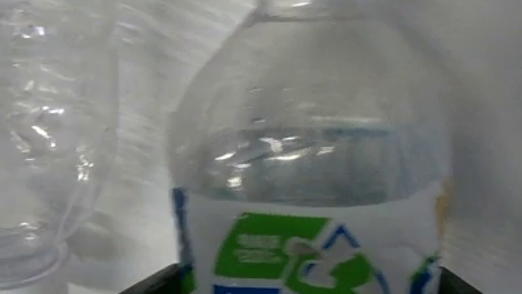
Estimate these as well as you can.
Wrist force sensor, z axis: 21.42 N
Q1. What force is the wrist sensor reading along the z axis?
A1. The wrist sensor reads 21.42 N along the z axis.

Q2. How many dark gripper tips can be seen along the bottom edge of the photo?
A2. Two gripper tips

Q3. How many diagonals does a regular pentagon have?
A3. Five diagonals

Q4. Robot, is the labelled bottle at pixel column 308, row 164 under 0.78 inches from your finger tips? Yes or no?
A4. No

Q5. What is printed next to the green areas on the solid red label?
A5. The label isn't solid red; it is white, green and blue, and there are blue shapes next to the green areas.

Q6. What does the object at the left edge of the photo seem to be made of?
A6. It seems to be made of clear plastic.

